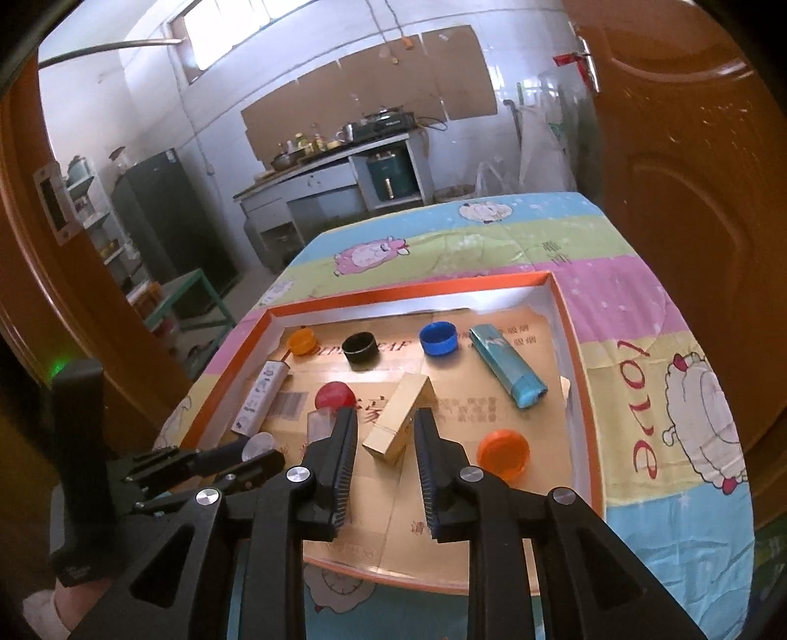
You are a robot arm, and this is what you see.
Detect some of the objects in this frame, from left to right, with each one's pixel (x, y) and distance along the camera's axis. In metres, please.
1. black refrigerator: [155, 200], 1.715 m
2. white glue tube: [249, 421], 0.227 m
3. orange bottle cap: [303, 341], 0.294 m
4. black bottle cap: [362, 347], 0.264 m
5. black gas stove: [386, 122], 1.236 m
6. wooden block: [387, 439], 0.173 m
7. blue bottle cap: [438, 338], 0.235 m
8. orange bottle cap: [505, 454], 0.150 m
9. teal tube: [517, 377], 0.177 m

